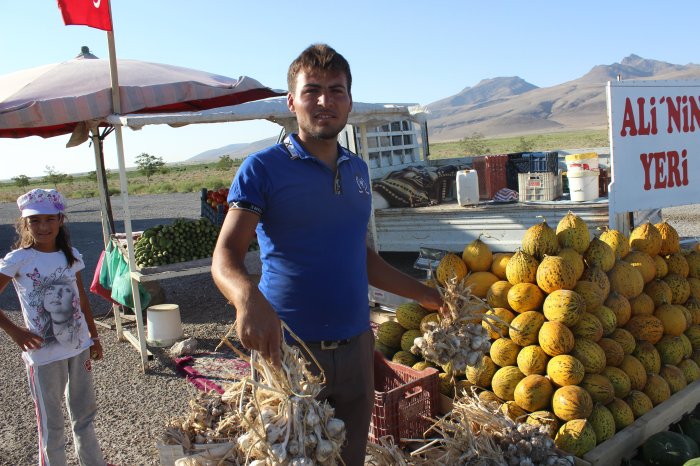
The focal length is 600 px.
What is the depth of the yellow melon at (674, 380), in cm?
396.5
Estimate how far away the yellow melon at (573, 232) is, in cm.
409.0
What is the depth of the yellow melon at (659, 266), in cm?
444.9
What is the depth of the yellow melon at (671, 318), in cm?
412.1
